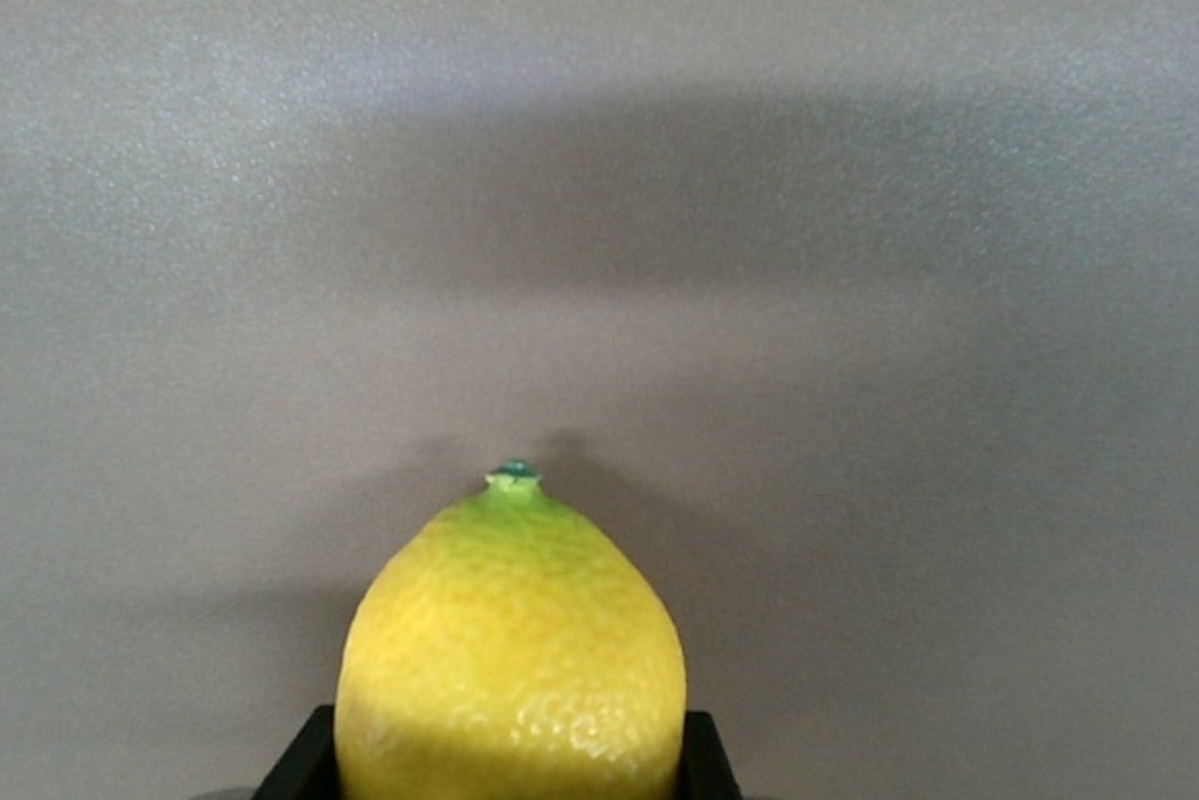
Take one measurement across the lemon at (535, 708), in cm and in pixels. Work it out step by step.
Actual size ≈ 5.8 cm
Opposite edges: (335, 708), (683, 708)
Size in pixels = 683 − 335 = 348 px
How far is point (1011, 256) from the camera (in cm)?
15.0
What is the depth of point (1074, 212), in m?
0.148
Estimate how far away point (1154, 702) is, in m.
0.185
